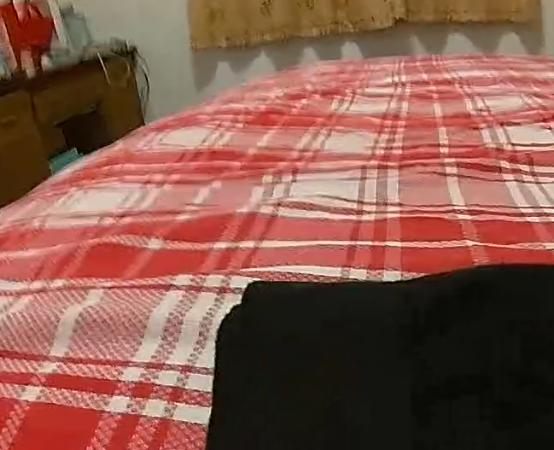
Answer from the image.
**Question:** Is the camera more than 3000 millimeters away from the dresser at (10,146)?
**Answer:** no

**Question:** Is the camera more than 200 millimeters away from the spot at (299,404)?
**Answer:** no

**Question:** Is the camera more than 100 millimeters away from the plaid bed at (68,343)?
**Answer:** yes

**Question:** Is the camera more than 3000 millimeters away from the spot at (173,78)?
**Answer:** no

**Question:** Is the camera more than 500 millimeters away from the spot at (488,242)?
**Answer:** no

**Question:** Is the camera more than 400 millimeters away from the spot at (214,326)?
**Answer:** no

